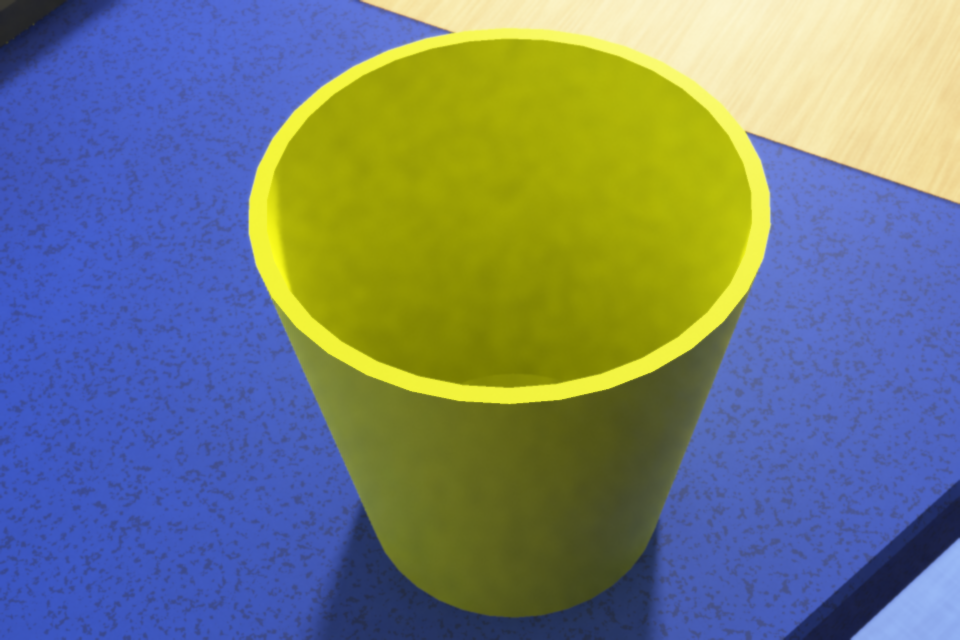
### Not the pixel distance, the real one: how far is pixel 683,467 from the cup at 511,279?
About 5.4 cm, straight-line.

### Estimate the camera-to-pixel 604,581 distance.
I'd say 31.5 cm.

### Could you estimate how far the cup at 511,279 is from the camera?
Roughly 33.3 cm.

